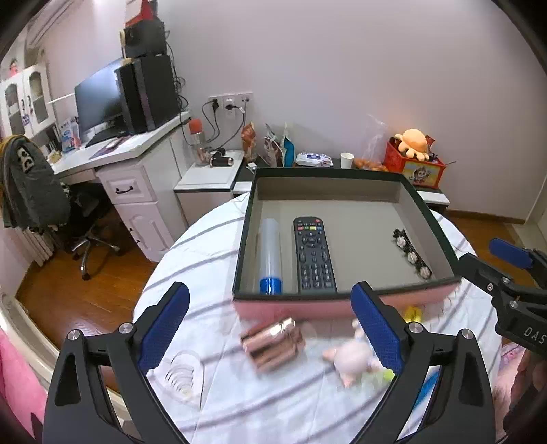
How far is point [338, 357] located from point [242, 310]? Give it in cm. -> Just about 10.9 centimeters.
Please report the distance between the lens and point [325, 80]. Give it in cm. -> Close to 85.0 centimeters.
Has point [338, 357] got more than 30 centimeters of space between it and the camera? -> Nope
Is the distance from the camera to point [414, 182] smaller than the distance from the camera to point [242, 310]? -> Nope
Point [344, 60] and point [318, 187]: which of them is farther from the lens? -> Point [344, 60], it's more distant.
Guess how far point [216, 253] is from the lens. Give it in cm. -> About 29.2 centimeters from the camera.
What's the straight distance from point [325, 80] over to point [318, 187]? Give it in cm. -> Roughly 84.8 centimeters.
